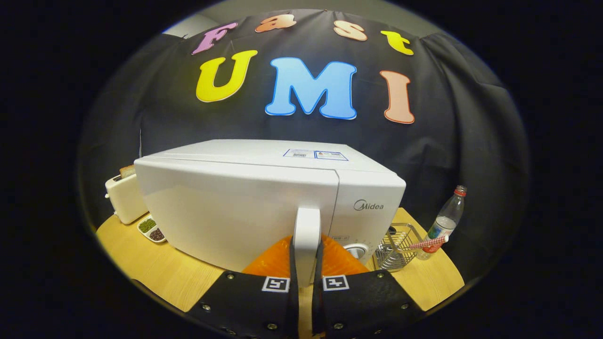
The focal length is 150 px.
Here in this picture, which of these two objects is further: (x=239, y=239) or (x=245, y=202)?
(x=239, y=239)

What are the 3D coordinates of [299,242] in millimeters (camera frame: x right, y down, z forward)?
(-4, 57, 104)

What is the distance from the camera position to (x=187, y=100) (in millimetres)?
484

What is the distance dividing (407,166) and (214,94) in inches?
35.55

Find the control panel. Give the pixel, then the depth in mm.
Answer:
(370, 212), 127 mm

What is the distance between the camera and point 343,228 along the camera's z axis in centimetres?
13.4

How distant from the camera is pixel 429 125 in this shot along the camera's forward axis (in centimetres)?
47.0

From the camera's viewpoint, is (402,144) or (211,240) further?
(402,144)

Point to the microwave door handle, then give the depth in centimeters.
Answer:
(306, 239), 10.5 centimeters

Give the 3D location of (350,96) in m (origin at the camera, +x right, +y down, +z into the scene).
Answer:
(0.174, -0.355, 0.508)

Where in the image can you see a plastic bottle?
(447,219)

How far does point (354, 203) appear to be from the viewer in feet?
0.406

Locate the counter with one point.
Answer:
(155, 268)

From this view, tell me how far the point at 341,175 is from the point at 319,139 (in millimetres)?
470

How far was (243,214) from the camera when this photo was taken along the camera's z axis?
0.434 feet

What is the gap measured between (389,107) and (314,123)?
1.063 ft

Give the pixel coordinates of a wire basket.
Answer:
(398,247)

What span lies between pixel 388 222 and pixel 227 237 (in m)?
0.175

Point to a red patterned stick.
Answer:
(428, 243)

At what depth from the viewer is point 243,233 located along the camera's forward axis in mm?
142

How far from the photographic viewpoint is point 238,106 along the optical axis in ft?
1.718

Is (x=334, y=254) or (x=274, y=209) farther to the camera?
(x=274, y=209)

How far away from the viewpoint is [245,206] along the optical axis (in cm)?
12.9
